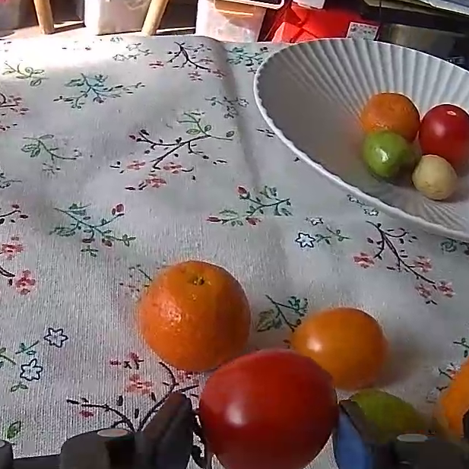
grip width for the green fruit at pixel [390, 156] (centimetres) = 3
estimated depth of the green fruit at pixel [390, 156] (centimetres) = 30
d(the small yellowish fruit at pixel [436, 179], the red tomato at pixel [267, 410]) (centimetres) = 22
the small yellowish fruit at pixel [436, 179] vs the red tomato at pixel [267, 410] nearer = red tomato
